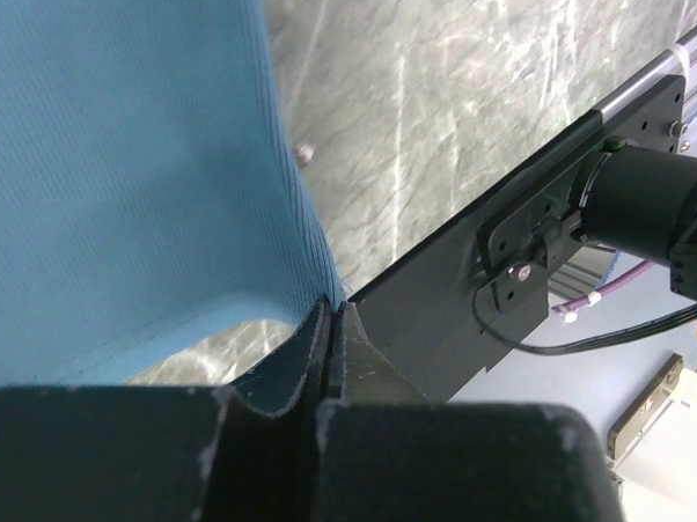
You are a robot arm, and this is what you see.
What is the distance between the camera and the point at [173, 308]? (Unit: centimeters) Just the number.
16.4
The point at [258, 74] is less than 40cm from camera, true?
Yes.
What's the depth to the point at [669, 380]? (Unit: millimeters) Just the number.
575
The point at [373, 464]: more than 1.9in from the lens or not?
No.
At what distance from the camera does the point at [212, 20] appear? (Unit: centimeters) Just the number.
13.5
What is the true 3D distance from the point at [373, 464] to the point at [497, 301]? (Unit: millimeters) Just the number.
257
